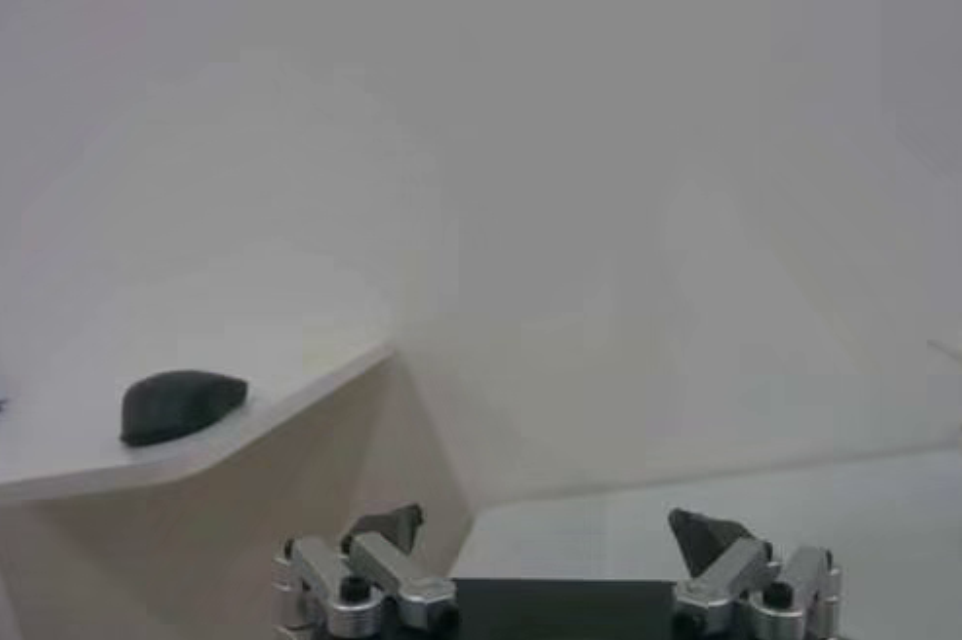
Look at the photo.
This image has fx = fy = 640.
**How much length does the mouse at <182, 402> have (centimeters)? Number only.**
8.9

